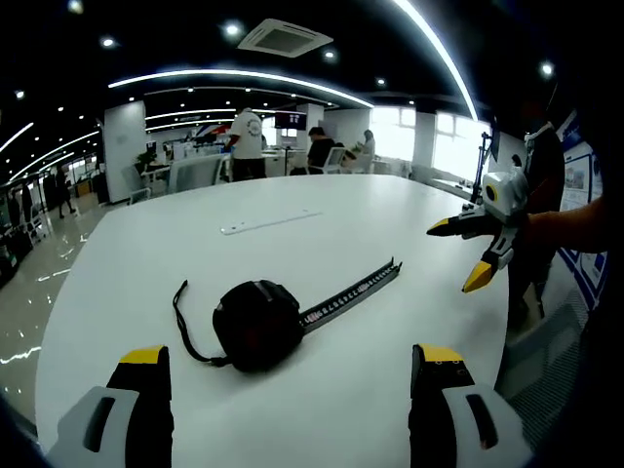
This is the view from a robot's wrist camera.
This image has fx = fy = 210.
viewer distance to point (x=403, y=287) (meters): 0.3
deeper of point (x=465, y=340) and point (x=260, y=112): point (x=260, y=112)
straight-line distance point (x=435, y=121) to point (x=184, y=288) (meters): 6.0
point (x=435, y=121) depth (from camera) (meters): 3.8
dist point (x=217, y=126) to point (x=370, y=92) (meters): 4.7
